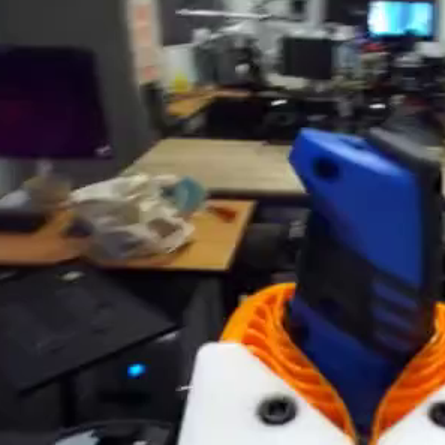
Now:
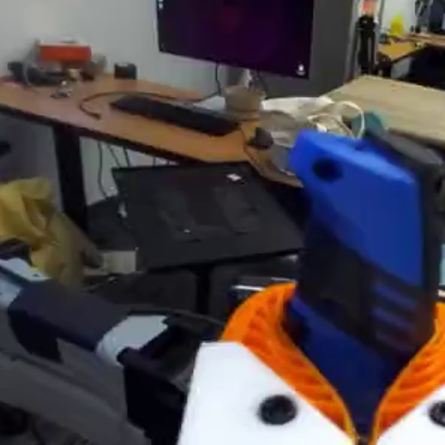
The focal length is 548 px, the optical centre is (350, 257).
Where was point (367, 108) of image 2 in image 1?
[183, 175]
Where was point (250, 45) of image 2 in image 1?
[42, 135]
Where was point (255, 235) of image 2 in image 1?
[118, 329]
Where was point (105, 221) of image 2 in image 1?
out of view
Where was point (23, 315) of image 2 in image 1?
out of view
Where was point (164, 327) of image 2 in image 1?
[95, 440]
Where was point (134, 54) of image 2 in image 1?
out of view
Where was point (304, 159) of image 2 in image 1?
moved
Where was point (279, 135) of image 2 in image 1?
[103, 220]
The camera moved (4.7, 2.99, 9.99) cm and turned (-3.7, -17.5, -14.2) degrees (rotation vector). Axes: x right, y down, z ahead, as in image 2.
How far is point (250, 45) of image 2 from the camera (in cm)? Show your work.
In image 1: (42, 135)
Lens distortion: small
Without the rotation = (42, 135) rotated by (3.7, 17.5, 14.2) degrees = (269, 65)
Parallax in y = 65 − 45 = 20 px
Pixels from centre = 65 − 257 = -192 px
Depth = (focal length × move down − pixels from centre × move ahead) ÷ parallax = (548 × 2.99 − (-192) × 9.99) ÷ 20 = (1638.52 − (-1918.08)) ÷ 20 = 3556.6 ÷ 20 = 177.8 cm
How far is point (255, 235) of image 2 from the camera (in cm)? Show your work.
In image 1: (118, 329)
Lens distortion: small
Without the rotation = (118, 329) rotated by (3.7, 17.5, 14.2) degrees = (291, 255)
Parallax in x = 291 − 255 = 36 px
Pixels from centre = 291 − 350 = -59 px
Depth = (focal length × move right − pixels from centre × move ahead) ÷ parallax = (548 × 4.7 − (-59) × 9.99) ÷ 36 = (2575.6 − (-589.41)) ÷ 36 = 3165.01 ÷ 36 = 87.9 cm
